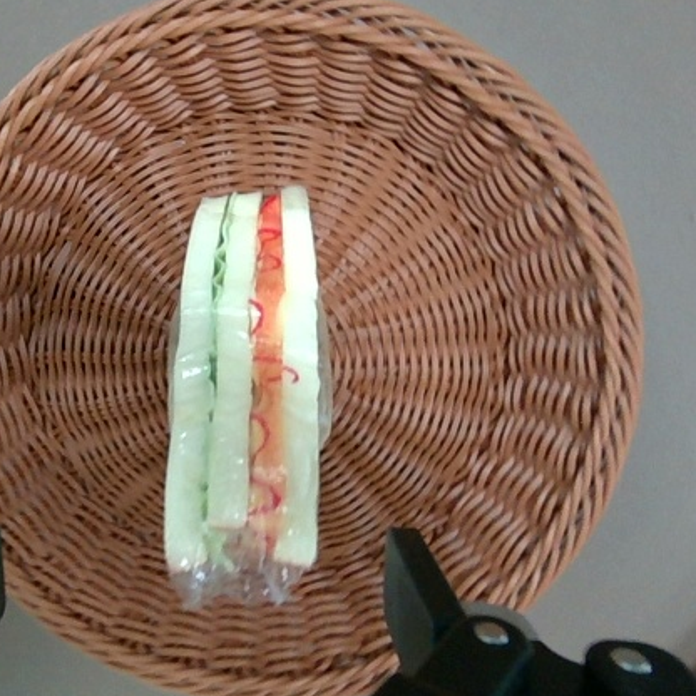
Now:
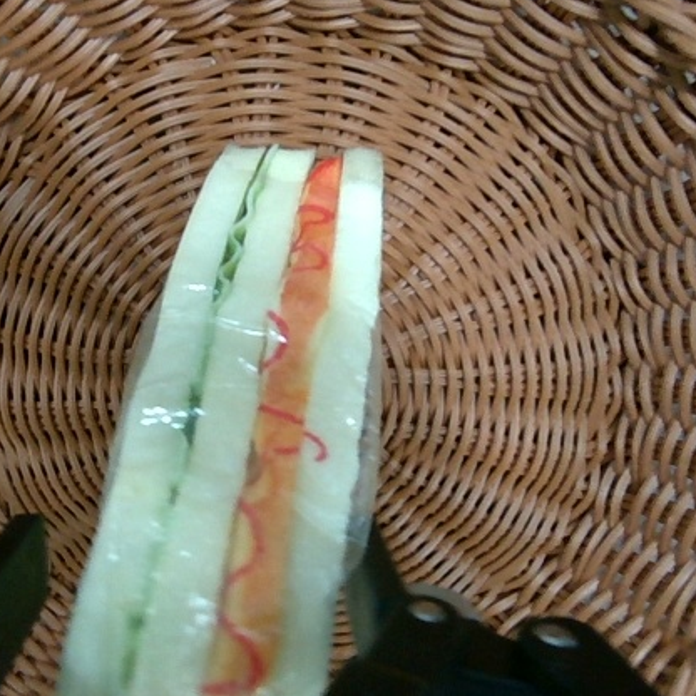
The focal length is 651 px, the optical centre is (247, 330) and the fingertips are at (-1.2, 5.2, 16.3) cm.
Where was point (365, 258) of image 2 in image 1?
[305, 256]
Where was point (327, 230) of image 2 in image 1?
[277, 243]
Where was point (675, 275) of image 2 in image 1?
[515, 234]
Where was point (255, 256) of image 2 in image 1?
[234, 267]
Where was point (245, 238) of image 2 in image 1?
[225, 257]
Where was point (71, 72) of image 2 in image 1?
[88, 165]
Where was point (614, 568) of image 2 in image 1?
[522, 444]
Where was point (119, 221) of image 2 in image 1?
[136, 261]
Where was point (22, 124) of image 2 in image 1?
[59, 205]
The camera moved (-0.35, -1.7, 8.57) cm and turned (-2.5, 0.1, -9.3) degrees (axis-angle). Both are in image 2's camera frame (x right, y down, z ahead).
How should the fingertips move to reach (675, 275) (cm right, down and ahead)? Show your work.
Same point in image 1: (515, 234)
Lens distortion: small
Without the rotation = (515, 234) rotated by (2.5, -0.1, 9.3) degrees = (530, 250)
Disparity in x = 530 - 675 = -145 px
Pixels from centre = 530 - 247 = 283 px
Depth = (focal length · move right - pixels from centre · move ahead) / disparity = (651 · (-0.35) - 283 · 8.57) / (-145) = (-227.85 - 2425.31) / (-145) = -2653.16 / (-145) = 18.3 cm
Right of the camera = (x - centre x) · depth / focal length = (675 - 247) · 18.3 / 651 = 12.0 cm
Down from the camera = (y - centre y) · depth / focal length = (275 - 330) · 18.3 / 651 = -1.5 cm
Offset = (right, down, depth) - fingertips = (12.0, -1.5, 18.3) - (-1.2, 5.2, 16.3) = (13.2, -6.7, 2.0) cm
Would closing now pinch that exact spot? no
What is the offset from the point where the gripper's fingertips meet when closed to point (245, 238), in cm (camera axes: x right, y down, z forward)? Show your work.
Same point in image 1: (225, 257)
Lens distortion: small
Without the rotation = (225, 257) rotated by (2.5, -0.1, 9.3) degrees = (238, 225)
Disparity in y = 225 - 238 = -13 px
Pixels from centre = 225 - 330 = -105 px
Depth = (focal length · move down - pixels from centre · move ahead) / disparity = (651 · (-1.7) - (-105) · 8.57) / (-13) = (-1106.7 - (-899.85)) / (-13) = -206.85 / (-13) = 15.9 cm
Right of the camera = (x - centre x) · depth / focal length = (245 - 247) · 15.9 / 651 = 0.0 cm
Down from the camera = (y - centre y) · depth / focal length = (238 - 330) · 15.9 / 651 = -2.2 cm
Offset = (right, down, depth) - fingertips = (0.0, -2.2, 15.9) - (-1.2, 5.2, 16.3) = (1.2, -7.4, -0.4) cm
Would closing now pinch that exact spot? no
